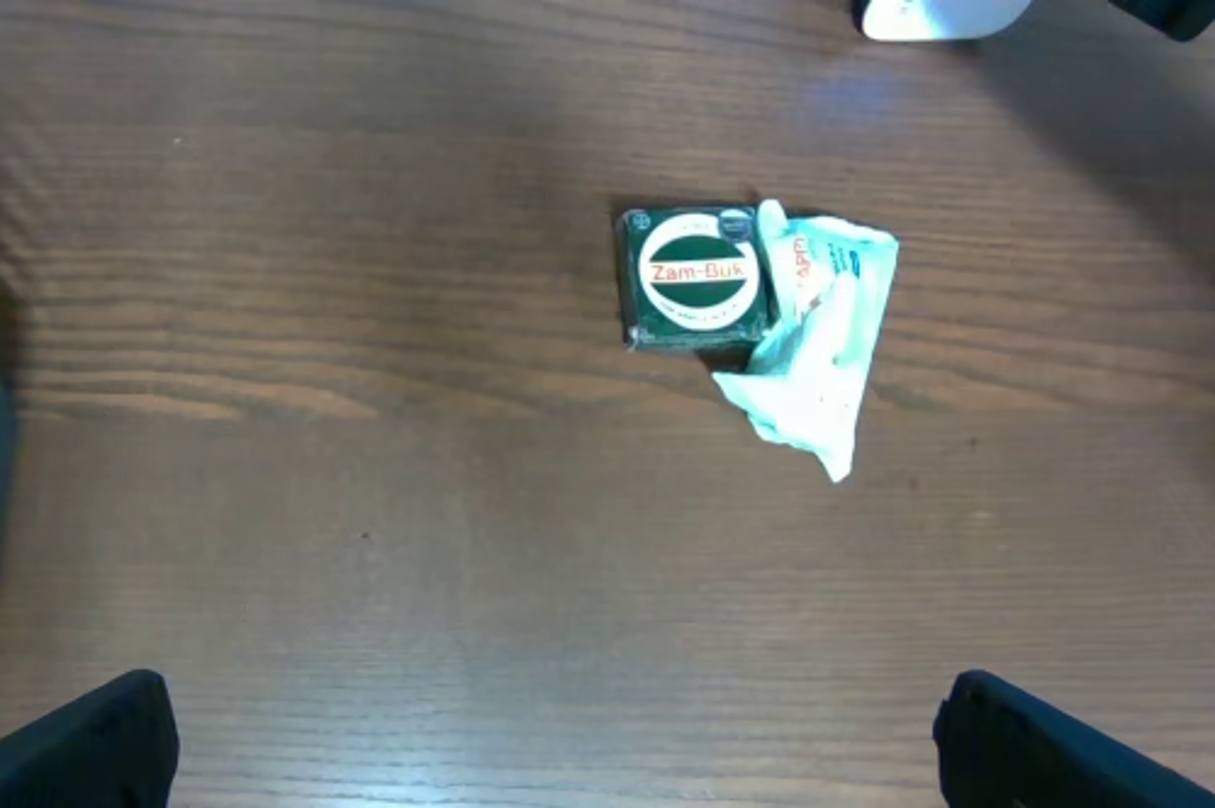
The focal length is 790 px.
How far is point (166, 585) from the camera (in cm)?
34.3
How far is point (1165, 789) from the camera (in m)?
0.07
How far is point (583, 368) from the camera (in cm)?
37.6
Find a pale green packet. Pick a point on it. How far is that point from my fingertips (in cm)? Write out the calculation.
Where the fingertips would meet: at (541, 719), depth ~ 9.5 cm
Pale green packet: at (799, 390), depth ~ 34.6 cm
Forward = object depth - fingertip depth = 34.6 - 9.5 = 25.1 cm
Right of the fingertips ~ 11.1 cm
Down from the fingertips ~ -5.5 cm
Distance = sqrt(forward**2 + right**2 + down**2) = sqrt(25.1**2 + 11.1**2 + (-5.5)**2) = 28.0 cm
